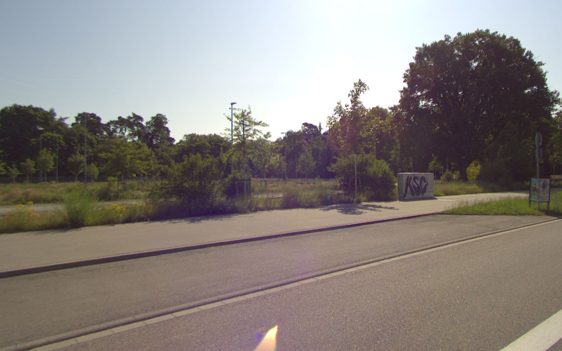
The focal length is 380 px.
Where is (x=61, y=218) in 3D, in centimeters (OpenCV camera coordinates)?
(-611, 116, 1098)

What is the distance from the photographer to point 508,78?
137 ft

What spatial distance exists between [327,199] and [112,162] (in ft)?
64.0

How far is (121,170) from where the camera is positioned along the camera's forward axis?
30.2 meters

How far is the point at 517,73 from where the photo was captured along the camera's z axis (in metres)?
41.4

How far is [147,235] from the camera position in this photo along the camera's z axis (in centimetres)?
908

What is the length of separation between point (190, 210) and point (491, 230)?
30.4 ft

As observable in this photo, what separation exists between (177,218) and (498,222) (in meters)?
9.89

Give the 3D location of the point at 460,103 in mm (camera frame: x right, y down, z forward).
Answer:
(25486, -9764, 53124)

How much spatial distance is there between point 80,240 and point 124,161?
912 inches

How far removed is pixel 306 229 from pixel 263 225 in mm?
1414

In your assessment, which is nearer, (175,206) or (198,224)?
(198,224)

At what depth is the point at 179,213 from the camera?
42.6 feet

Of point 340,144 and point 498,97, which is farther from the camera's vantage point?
point 498,97

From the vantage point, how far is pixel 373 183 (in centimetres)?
2061

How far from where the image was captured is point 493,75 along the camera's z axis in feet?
137

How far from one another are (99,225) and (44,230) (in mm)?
1324

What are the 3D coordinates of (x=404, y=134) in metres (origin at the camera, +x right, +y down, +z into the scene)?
(15.87, -5.07, 48.51)

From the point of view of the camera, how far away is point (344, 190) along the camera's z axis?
2132 cm

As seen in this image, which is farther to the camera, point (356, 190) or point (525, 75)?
point (525, 75)

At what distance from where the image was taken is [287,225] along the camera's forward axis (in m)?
10.5

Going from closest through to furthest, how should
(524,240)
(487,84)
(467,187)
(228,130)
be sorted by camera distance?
(524,240) → (228,130) → (467,187) → (487,84)

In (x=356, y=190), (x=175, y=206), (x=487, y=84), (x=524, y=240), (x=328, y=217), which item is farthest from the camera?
(x=487, y=84)
